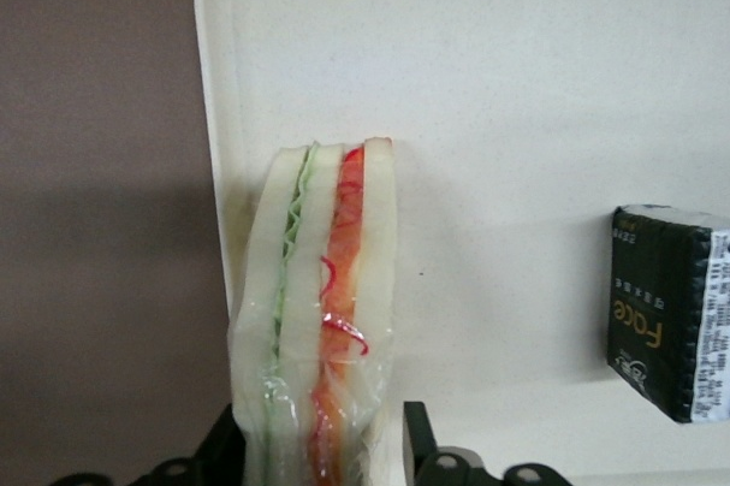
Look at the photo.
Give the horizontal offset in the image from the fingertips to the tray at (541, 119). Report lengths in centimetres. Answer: Centering the tool tip on the tray at (541, 119) calls for a sideways translation of 7.6 cm right.
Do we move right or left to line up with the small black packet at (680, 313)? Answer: The side of the gripper that the small black packet at (680, 313) is on is the right.
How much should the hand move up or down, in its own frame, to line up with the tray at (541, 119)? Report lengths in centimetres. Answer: For the arm to point straight at the tray at (541, 119), its up/down shift in gripper coordinates is 10.8 cm up.
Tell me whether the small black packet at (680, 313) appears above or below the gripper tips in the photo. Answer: The small black packet at (680, 313) appears above the gripper tips in the photo.
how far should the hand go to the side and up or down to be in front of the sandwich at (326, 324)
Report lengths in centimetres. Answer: The gripper is lined up with the sandwich at (326, 324) once it moves 0.6 cm left and 4.0 cm up.
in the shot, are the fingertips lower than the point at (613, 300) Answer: Yes.
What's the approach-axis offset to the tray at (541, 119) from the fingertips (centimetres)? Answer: Counting only the direction the gripper points, the tray at (541, 119) is ahead of the jaw tips by 4.7 cm.
